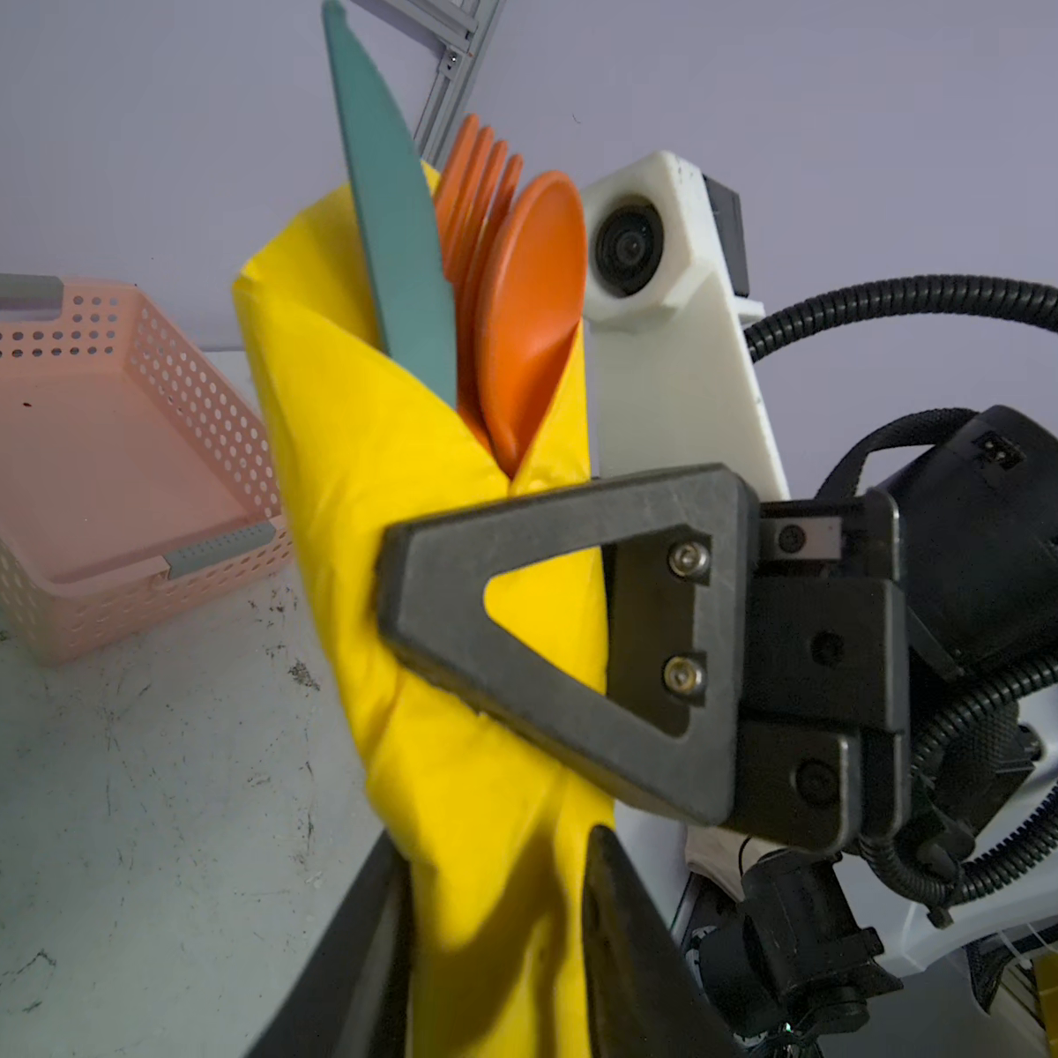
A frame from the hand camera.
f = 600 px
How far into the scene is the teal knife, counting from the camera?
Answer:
approximately 8.8 centimetres
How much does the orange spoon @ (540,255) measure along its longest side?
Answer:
approximately 4.5 centimetres
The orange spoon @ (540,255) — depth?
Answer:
approximately 10.5 centimetres
